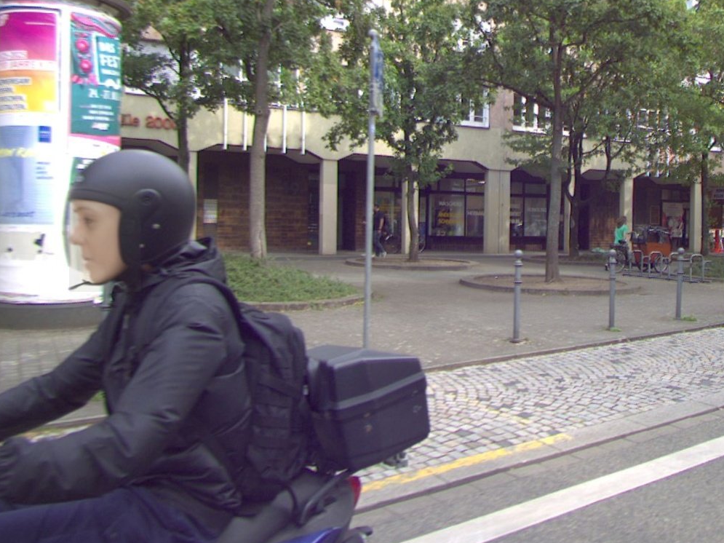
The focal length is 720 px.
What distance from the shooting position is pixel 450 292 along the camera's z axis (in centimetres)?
1350

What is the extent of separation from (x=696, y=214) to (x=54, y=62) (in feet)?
98.5

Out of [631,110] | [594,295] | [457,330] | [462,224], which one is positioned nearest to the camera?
[457,330]

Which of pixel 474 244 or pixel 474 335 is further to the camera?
pixel 474 244

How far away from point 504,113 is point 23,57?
68.1ft

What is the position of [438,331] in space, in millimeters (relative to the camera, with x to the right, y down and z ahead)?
(969, 715, 9022)

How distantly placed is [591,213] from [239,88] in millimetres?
22183

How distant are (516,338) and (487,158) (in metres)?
19.4

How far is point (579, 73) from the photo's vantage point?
1613 cm

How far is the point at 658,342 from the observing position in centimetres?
868

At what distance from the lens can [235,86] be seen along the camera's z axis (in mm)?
14325

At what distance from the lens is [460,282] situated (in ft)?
50.8

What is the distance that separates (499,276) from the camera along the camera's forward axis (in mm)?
16724

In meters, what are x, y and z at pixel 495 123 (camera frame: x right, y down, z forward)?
(5.15, -5.48, 27.09)

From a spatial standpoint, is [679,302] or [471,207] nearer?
[679,302]

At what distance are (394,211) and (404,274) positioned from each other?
11869mm

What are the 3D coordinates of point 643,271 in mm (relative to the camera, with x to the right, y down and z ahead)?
(7496, 11, 18437)

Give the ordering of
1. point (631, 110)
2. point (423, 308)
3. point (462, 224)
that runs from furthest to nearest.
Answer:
point (462, 224) > point (631, 110) > point (423, 308)

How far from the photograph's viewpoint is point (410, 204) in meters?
25.7

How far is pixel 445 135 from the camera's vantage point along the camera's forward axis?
70.1ft

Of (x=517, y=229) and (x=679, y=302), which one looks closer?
(x=679, y=302)

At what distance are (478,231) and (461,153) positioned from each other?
552 cm

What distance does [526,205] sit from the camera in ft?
103
